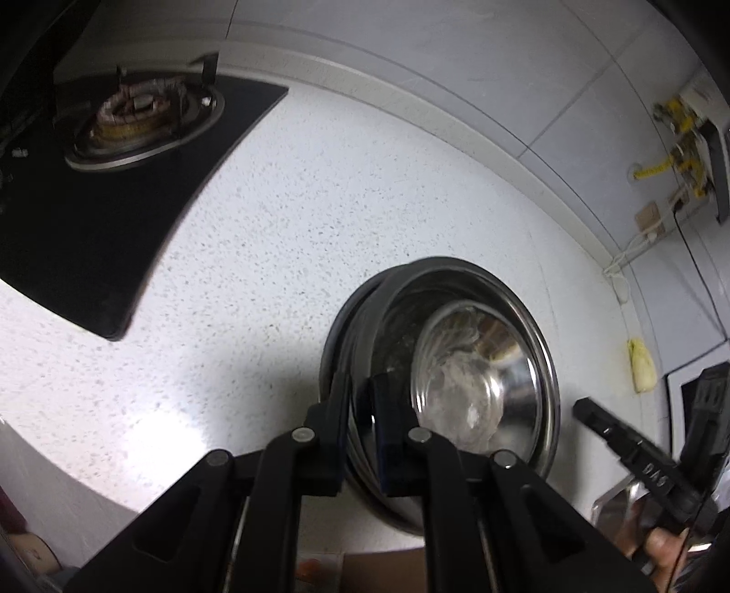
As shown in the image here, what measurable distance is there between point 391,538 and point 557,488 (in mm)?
219

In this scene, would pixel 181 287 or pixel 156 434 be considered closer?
pixel 156 434

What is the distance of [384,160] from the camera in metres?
0.308

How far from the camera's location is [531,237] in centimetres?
40.0

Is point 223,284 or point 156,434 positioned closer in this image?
point 156,434

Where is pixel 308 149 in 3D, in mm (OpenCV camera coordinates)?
(-58, -169, 263)

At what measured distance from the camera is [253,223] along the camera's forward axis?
0.198 meters

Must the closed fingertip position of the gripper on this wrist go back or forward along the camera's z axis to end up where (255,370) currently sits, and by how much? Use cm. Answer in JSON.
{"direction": "forward", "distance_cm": 2.4}

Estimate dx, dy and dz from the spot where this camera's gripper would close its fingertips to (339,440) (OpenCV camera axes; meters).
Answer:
(-0.006, 0.004, -0.055)

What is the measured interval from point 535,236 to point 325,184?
376mm

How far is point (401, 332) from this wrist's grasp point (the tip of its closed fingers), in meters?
0.037

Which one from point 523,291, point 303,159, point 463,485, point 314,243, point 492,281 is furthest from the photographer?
point 523,291

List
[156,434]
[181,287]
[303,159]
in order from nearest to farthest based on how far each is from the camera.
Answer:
[156,434] < [181,287] < [303,159]

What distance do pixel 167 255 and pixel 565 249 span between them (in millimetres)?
661

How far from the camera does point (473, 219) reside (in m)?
0.330

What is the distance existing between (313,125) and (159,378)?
31.6 cm

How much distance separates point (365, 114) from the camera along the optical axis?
35.7 cm

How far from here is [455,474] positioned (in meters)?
0.057

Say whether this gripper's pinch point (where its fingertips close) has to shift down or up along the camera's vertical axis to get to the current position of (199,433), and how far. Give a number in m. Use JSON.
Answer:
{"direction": "down", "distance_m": 0.036}

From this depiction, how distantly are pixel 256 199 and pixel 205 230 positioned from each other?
2.10 inches

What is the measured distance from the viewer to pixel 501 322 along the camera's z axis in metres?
0.185

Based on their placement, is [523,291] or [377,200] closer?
[377,200]

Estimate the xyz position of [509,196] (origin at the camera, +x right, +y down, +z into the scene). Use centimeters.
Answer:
(27.4, -20.4, 43.7)

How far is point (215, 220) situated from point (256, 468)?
184 mm

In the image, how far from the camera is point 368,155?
0.300 metres

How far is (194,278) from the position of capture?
0.161 meters

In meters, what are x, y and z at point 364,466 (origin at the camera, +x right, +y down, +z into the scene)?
(0.001, 0.071, 0.110)
